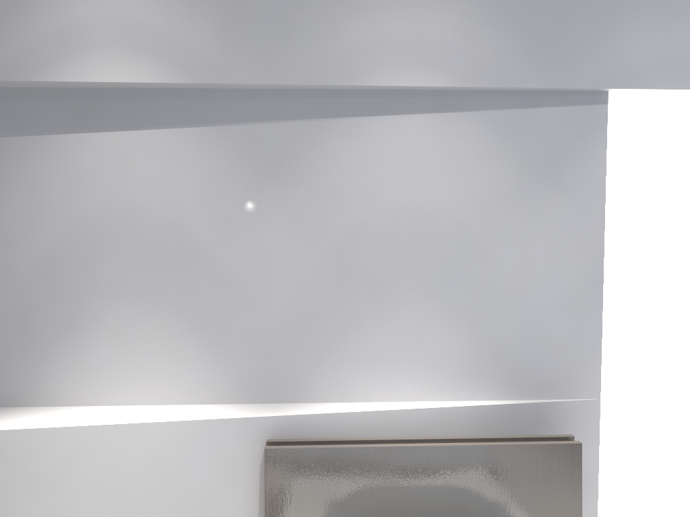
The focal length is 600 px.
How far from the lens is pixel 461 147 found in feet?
6.85

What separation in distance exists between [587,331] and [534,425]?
0.39 m

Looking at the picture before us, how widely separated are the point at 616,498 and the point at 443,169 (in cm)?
237

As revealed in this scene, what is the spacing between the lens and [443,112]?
2.08m

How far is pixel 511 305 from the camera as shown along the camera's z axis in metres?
2.13

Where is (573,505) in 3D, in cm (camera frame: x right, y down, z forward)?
(74, 80, 194)

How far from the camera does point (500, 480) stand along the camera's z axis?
1935 mm

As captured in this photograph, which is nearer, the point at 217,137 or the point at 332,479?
the point at 332,479

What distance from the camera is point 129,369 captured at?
6.86 feet

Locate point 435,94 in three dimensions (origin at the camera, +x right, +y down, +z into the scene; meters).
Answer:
(0.31, -0.57, 2.07)

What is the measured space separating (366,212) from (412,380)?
2.04ft

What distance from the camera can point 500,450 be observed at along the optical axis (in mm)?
1934

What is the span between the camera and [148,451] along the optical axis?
193 cm

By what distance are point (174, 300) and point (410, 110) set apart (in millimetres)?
1052

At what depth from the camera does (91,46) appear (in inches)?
76.2

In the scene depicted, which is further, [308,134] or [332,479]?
[308,134]

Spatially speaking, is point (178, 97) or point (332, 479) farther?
point (178, 97)

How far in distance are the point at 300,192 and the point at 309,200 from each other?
4 centimetres

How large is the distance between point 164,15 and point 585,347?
6.04ft

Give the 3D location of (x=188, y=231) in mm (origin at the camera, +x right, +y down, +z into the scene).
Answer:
(-543, -92, 2071)

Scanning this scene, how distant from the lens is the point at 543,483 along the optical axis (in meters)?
1.94
